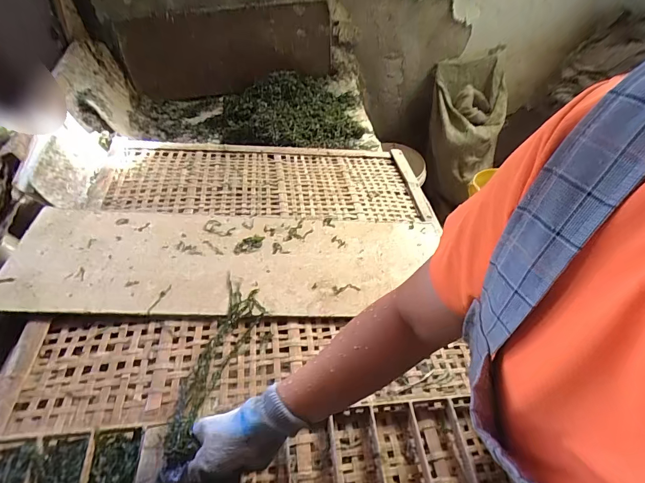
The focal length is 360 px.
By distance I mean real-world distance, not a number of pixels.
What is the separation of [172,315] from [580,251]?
0.56 meters

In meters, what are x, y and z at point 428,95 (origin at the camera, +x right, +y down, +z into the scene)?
(0.537, -0.736, 1.817)

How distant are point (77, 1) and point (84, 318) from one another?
102.1 cm

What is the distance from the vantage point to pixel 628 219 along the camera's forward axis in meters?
0.18

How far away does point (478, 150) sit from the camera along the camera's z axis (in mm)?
1527

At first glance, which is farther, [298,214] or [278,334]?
[298,214]

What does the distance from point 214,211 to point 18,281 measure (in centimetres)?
34.5

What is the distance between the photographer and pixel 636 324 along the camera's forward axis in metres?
0.17

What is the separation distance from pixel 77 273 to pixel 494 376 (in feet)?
2.15

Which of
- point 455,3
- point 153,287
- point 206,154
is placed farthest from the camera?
point 455,3

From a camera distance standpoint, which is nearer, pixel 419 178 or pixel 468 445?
pixel 468 445

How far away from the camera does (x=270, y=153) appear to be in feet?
3.18

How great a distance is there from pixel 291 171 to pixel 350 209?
199 millimetres

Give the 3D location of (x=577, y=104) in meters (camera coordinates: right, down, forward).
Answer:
(0.148, -0.080, 0.209)

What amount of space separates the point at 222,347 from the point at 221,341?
10mm

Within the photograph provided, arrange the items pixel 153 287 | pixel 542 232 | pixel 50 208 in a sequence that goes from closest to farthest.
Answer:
pixel 542 232
pixel 153 287
pixel 50 208

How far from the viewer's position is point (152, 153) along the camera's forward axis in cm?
90.0

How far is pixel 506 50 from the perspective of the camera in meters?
1.55

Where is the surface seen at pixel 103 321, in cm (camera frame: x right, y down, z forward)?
(-35.5, 12.9, 58.1)

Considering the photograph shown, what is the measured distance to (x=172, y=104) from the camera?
132.8 cm

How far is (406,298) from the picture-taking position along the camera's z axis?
0.39 metres

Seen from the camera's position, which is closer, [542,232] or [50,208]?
[542,232]

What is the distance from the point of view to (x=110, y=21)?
1.09 meters
